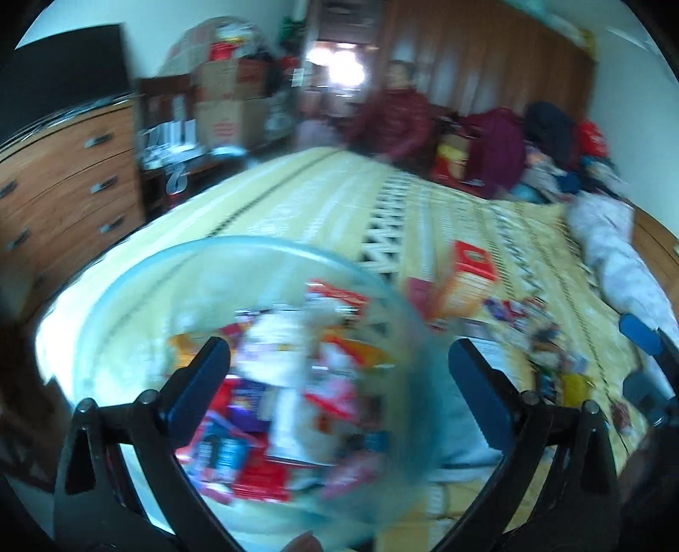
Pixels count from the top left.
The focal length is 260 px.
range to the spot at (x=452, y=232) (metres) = 0.76
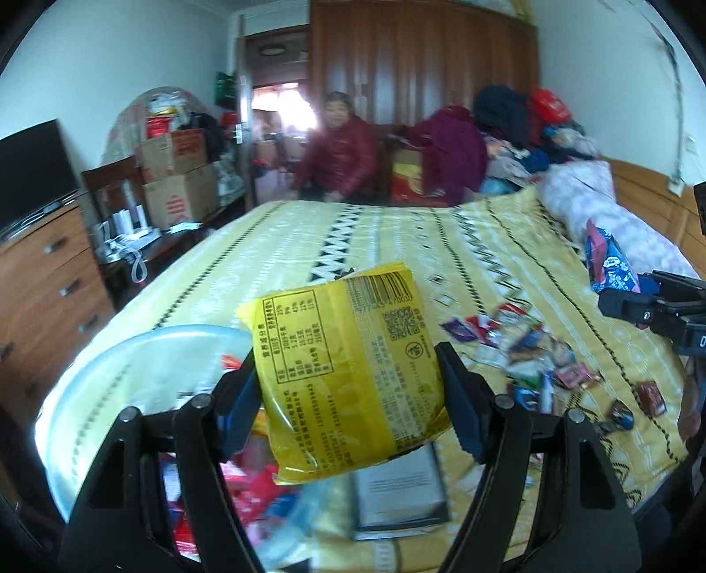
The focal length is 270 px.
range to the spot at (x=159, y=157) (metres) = 1.15
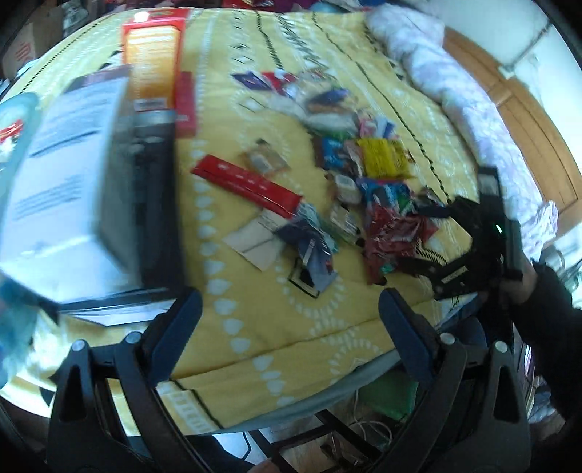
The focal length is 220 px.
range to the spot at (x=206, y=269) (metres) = 0.19
